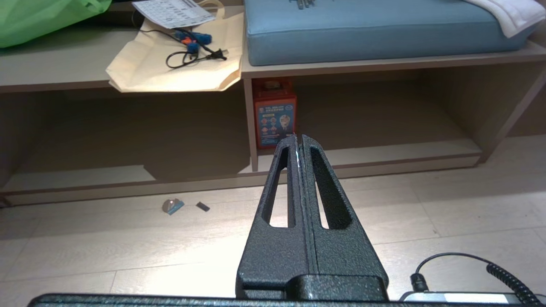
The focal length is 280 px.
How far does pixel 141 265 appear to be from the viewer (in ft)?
2.47

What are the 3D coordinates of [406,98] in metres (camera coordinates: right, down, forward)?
(0.559, -0.243, 1.176)

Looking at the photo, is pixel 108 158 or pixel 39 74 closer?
pixel 39 74

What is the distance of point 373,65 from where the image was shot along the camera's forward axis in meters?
0.68

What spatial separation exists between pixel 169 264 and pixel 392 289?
0.59 m

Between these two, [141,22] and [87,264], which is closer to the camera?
[87,264]

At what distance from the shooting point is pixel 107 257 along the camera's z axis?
2.510 ft

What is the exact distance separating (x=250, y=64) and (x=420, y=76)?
943 millimetres

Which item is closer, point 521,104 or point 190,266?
point 190,266

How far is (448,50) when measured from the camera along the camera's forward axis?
695 mm

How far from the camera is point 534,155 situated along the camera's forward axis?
3.423 feet

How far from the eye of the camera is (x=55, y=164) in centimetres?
91.2

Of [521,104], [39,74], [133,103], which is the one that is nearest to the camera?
[39,74]

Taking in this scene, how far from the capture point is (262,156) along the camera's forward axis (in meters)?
0.94

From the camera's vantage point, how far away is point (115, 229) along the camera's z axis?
827mm

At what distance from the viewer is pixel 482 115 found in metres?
0.94

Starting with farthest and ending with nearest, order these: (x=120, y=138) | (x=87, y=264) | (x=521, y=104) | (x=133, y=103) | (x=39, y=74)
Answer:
1. (x=133, y=103)
2. (x=120, y=138)
3. (x=521, y=104)
4. (x=87, y=264)
5. (x=39, y=74)

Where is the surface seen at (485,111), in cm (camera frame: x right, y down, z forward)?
(70.7, -15.0, 92.6)

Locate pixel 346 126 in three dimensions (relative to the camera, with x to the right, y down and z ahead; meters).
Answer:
(0.270, -0.111, 1.047)

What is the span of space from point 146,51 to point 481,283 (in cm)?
105.4

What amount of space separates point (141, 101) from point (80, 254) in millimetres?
637

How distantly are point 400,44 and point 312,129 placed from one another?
433 millimetres

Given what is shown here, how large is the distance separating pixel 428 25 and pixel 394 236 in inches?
22.37
